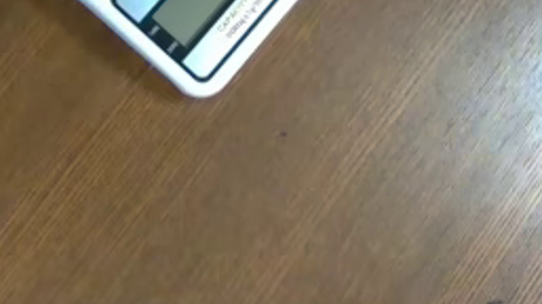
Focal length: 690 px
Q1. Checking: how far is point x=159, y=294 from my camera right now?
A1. Approx. 30.1 centimetres

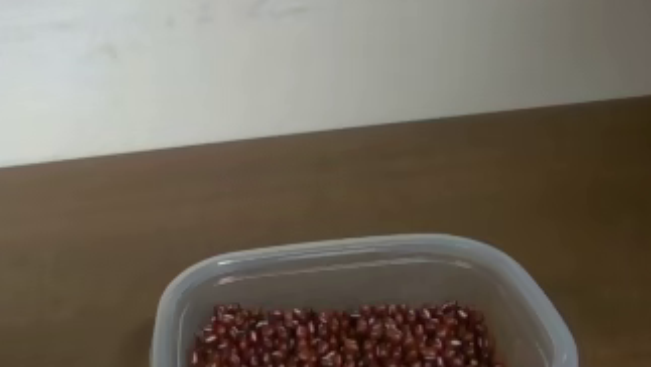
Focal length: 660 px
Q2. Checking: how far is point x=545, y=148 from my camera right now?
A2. Approx. 58.5 centimetres

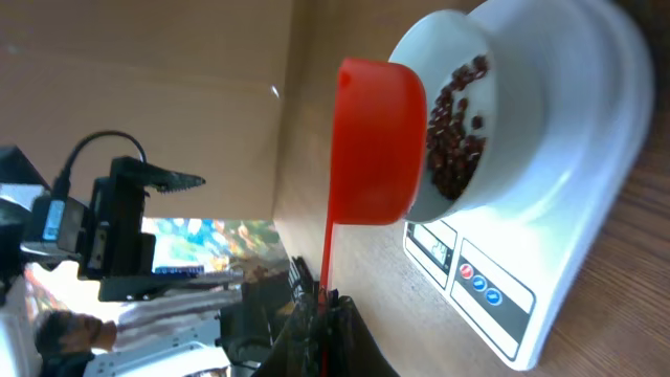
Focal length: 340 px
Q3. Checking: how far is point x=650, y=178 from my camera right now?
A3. Approx. 16.5 centimetres

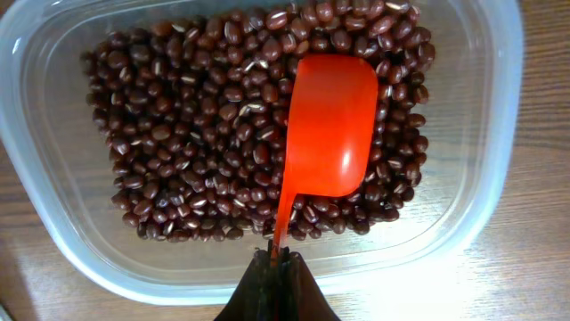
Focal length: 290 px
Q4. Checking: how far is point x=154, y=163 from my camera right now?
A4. Approx. 11.9 centimetres

